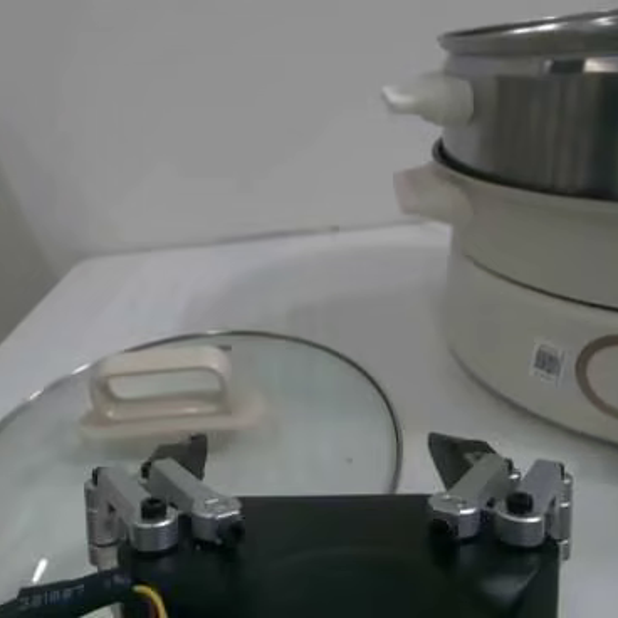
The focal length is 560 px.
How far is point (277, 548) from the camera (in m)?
0.15
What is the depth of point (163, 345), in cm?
49.0
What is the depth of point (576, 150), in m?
0.26
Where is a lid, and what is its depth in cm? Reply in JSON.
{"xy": [313, 439], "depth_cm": 35.1}
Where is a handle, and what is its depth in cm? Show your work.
Position in the image: (120, 408)
Edge pixels: (90, 389), (229, 378)
Span in the image = √((229 - 90)² + (389 - 378)²) = 139 px
Real span ≈ 8.8 cm
Depth = focal length × real span / span in the image = 560 × 8.8 / 139 = 35.5 cm
